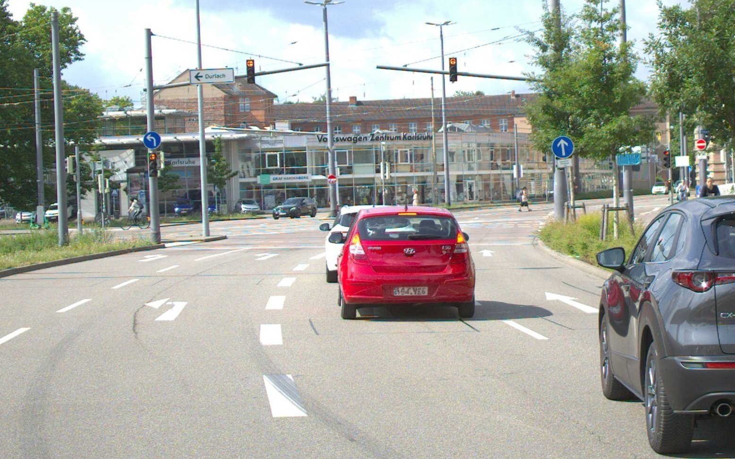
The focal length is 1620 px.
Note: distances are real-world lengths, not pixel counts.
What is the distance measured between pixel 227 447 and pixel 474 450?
154 centimetres

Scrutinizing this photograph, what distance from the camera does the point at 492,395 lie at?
12.7 m

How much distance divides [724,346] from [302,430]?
10.9 feet

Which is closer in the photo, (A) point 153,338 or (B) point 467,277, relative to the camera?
(A) point 153,338

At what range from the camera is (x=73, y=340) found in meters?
18.0

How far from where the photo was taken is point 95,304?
962 inches

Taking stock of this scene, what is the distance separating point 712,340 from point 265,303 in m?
16.2

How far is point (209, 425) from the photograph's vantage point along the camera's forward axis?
36.7 feet

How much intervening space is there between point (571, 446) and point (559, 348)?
6616 millimetres

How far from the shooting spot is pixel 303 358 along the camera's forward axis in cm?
1584

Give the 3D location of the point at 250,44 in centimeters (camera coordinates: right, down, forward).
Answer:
(-396, -621, 5458)

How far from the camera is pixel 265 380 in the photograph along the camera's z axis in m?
13.9

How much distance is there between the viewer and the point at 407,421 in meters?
11.3

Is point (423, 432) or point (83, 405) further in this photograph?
point (83, 405)

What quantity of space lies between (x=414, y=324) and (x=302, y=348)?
3.28 meters

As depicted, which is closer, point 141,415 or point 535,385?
point 141,415

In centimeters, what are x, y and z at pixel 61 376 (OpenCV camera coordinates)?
(-272, 130, 1444)

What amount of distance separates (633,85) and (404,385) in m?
22.6

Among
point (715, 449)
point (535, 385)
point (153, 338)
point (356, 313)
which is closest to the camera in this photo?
point (715, 449)

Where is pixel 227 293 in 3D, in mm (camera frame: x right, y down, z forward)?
(-2312, 1054, 26844)

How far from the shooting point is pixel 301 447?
33.1 ft

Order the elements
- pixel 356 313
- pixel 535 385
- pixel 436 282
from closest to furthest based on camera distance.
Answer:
pixel 535 385 → pixel 436 282 → pixel 356 313

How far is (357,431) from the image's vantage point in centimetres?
1079
